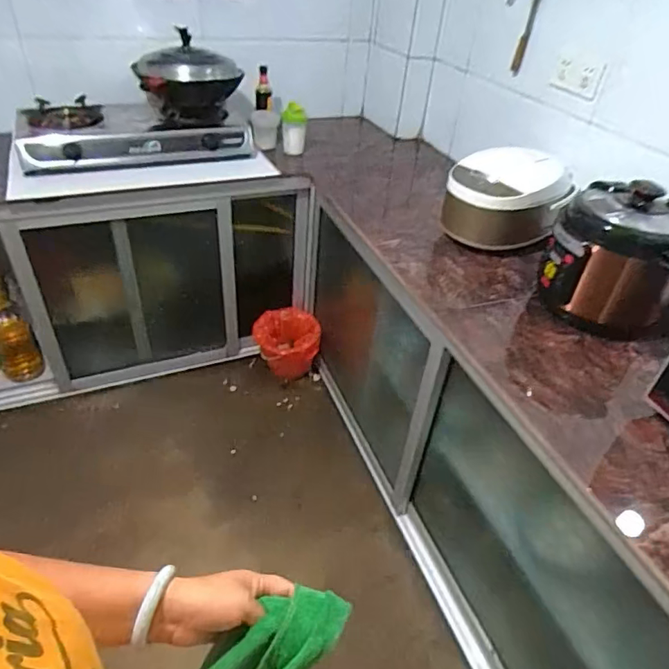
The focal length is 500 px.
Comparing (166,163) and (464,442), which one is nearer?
(464,442)

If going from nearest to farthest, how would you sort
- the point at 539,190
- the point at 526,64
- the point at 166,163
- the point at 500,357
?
the point at 500,357, the point at 539,190, the point at 526,64, the point at 166,163

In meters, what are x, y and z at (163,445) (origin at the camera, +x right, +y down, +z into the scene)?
(-0.629, 0.408, 1.837)

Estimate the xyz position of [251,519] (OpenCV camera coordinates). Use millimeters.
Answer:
(-281, 622, 1689)

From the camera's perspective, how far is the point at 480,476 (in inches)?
47.89

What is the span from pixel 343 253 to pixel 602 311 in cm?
94.9

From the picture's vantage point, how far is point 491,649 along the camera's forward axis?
123.6 centimetres

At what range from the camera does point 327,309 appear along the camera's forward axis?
1.946m

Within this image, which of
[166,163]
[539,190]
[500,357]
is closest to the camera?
[500,357]

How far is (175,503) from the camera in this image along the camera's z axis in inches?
68.24

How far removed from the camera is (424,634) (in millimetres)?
1310

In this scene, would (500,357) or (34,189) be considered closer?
(500,357)

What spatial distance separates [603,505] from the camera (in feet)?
2.488

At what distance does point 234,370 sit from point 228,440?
0.930 ft

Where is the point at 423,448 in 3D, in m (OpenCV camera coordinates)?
(0.253, 0.323, 1.422)

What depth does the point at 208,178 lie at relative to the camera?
1.632 meters

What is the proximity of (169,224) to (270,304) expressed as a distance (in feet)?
1.712

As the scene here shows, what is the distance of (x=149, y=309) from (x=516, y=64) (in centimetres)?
145.7

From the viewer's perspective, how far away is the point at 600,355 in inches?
40.81

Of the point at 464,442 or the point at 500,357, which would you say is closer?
the point at 500,357

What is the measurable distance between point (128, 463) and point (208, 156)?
111.0 centimetres

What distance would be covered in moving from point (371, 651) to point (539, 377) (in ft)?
2.832

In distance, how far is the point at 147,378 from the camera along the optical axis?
76.49 inches
